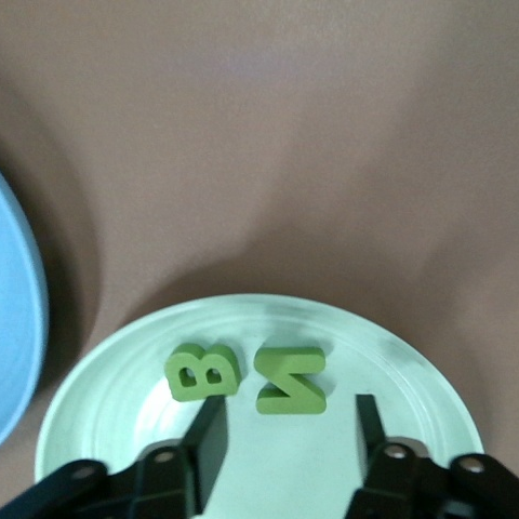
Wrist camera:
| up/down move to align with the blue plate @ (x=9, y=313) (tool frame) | 3.5 cm up |
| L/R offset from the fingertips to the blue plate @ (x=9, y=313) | 12.5 cm left |
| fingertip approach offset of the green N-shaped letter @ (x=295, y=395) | 2.1 cm |
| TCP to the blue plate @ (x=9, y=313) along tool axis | 2.4 cm |
